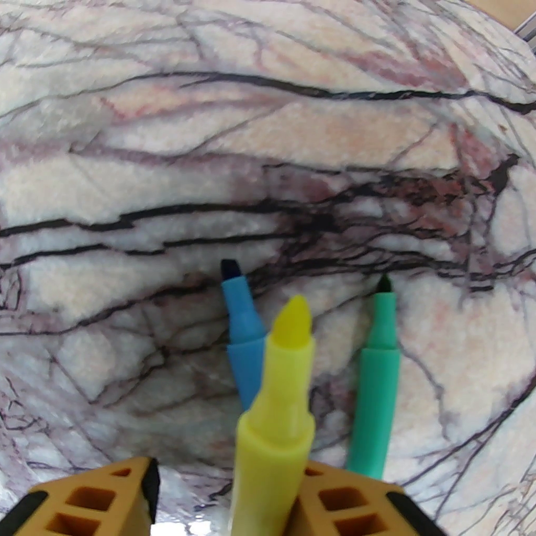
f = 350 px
When the green pen @ (379, 356) is spotted before the blue pen @ (246, 330) during a straight side-to-side glance across the photo, toward which side, left or right, is the glance moving? Return JSON.
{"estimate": "left"}
Looking from the camera, where would a wedge on the green pen @ (379, 356) stop it from drifting sideways into the blue pen @ (246, 330), left or right? Return JSON.
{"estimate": "left"}
